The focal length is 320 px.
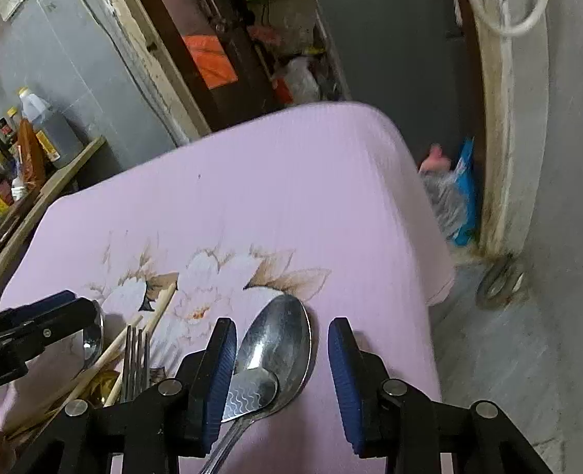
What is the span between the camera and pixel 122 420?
0.211 ft

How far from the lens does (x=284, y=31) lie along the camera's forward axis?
4.857 feet

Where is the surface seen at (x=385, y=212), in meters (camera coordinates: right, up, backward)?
(0.052, 0.014, -0.172)

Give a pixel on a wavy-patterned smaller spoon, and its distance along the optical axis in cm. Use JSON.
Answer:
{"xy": [251, 397], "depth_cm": 12.2}

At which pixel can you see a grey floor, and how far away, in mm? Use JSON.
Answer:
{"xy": [492, 375], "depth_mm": 663}

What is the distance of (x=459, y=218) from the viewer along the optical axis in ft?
2.96

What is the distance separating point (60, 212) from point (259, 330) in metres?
0.39

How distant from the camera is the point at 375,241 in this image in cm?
16.1

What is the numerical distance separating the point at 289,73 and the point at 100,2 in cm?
106.0

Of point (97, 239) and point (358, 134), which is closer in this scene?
point (358, 134)

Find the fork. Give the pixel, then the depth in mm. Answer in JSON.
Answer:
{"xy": [137, 358], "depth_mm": 147}

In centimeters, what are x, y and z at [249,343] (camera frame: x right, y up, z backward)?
(-1.9, -4.8, -13.8)

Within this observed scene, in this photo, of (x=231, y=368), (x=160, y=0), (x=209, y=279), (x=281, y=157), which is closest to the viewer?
(x=231, y=368)

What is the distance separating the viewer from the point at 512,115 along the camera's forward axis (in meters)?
0.54

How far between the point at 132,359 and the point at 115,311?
0.07 meters

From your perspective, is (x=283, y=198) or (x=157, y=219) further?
(x=157, y=219)

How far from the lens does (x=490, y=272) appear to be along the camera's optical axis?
849mm

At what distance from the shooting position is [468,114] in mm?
926

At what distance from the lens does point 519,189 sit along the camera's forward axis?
2.194 ft

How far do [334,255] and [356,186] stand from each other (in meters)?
0.05
